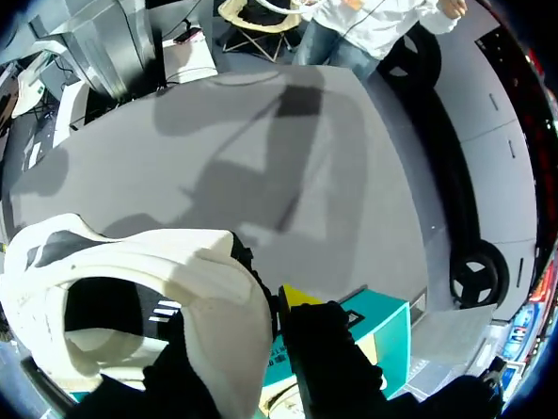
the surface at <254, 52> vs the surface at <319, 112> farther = the surface at <254, 52>
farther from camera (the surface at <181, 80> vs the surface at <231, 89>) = the surface at <181, 80>
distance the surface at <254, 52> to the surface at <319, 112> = 1.40m
